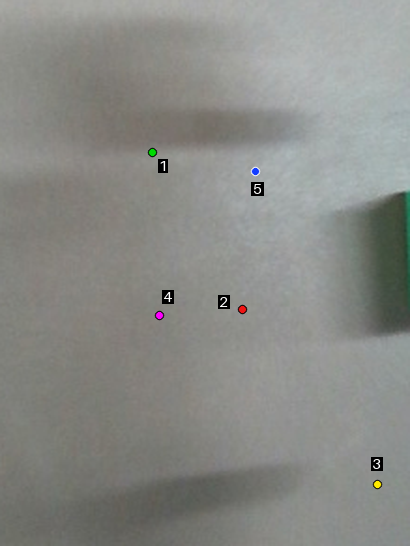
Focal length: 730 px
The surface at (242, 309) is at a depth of 7.8 inches.
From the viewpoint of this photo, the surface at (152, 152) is 7.4 inches away.
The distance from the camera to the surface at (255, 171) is 7.7 inches.
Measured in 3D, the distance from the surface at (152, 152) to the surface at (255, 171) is 1.1 inches.
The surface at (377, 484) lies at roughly 8.4 inches from the camera.
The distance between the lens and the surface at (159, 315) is 7.5 inches.
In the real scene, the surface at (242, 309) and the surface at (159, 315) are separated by 0.9 inches, point to point.
